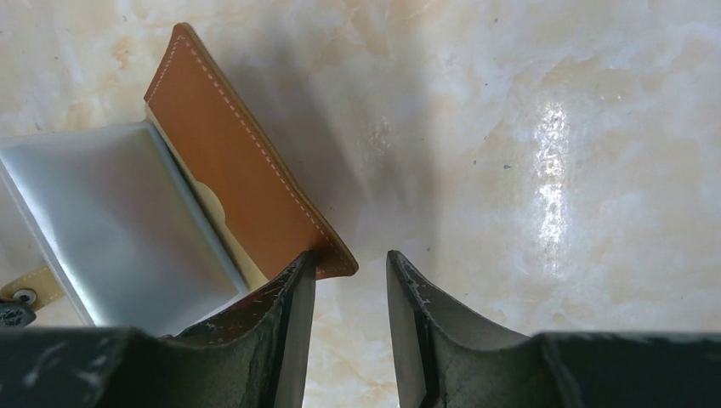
The estimated depth of pixel (244, 288) from the camera is 19 centimeters.
Checking pixel (296, 110) against pixel (535, 53), the farther from the camera turns out to be pixel (296, 110).
The camera is separated from pixel (46, 72) by 19 centimeters.
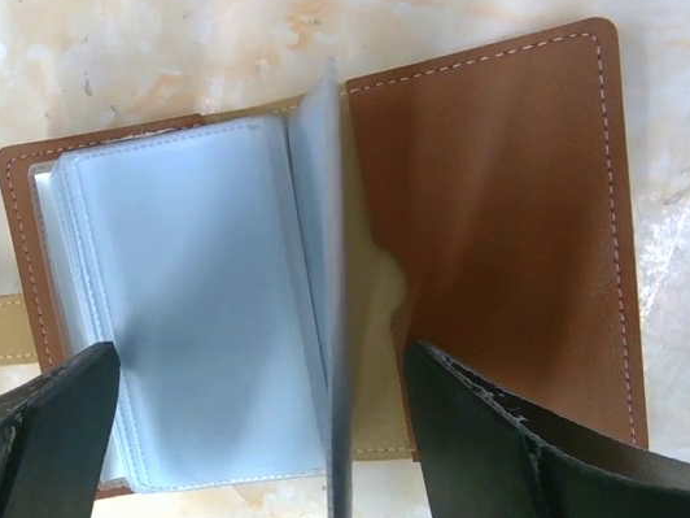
The estimated depth of pixel (254, 256) from the camera is 14 centimeters.
The camera is separated from pixel (356, 309) by 15 centimeters.
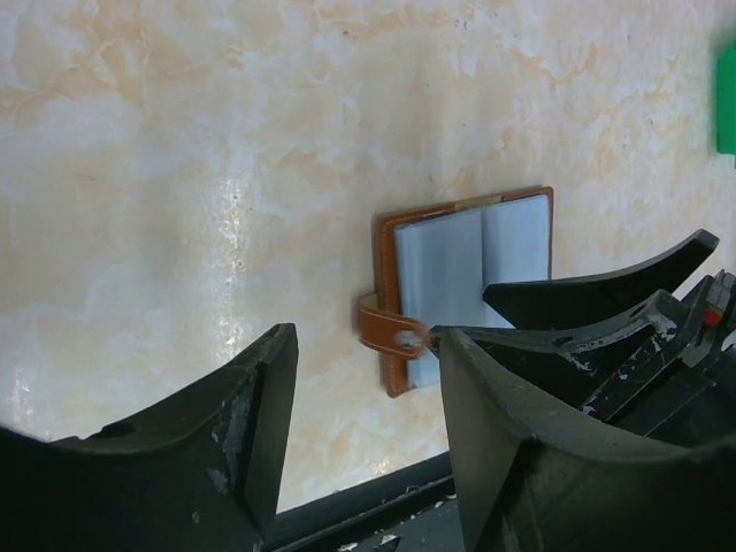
The estimated depth of pixel (398, 107) from the camera is 26 centimeters.
The camera is separated from pixel (519, 465) by 7 centimeters.
